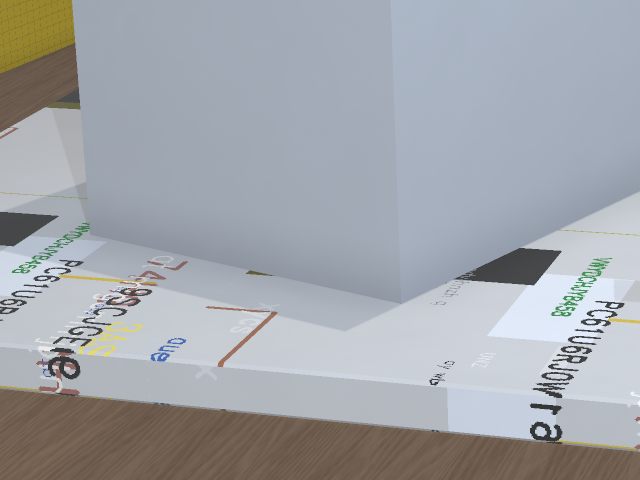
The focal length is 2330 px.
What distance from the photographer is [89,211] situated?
1550 mm

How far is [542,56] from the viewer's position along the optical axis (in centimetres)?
147.4

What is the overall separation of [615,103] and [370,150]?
0.795 feet

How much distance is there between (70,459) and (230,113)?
1.410 m

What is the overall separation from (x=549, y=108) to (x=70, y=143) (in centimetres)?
44.3

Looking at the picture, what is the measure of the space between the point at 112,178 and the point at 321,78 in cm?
20.2

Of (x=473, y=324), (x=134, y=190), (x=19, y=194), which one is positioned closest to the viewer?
(x=473, y=324)

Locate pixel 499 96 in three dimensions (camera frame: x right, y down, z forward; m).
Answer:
(0.111, -0.089, 1.444)

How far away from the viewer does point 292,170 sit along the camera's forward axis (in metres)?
1.425

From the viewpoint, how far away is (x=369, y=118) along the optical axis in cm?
137.4

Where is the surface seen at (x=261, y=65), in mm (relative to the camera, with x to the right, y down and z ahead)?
(-36, -106, 1418)

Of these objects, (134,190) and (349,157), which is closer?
(349,157)

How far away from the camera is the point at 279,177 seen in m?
1.433

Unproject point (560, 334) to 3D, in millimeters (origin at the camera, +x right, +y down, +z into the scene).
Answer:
(138, 54, 1336)

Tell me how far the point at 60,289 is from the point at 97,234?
107 mm

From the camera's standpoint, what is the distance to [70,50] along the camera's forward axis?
15.930 ft

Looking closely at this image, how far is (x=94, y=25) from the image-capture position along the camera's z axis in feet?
4.922

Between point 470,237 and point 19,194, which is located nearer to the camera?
point 470,237

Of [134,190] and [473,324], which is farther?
[134,190]

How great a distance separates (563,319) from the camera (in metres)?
1.360

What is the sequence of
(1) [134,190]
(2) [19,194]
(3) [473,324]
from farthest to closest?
(2) [19,194]
(1) [134,190]
(3) [473,324]

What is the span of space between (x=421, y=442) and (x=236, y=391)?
1.493 meters

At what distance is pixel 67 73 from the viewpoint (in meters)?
4.663
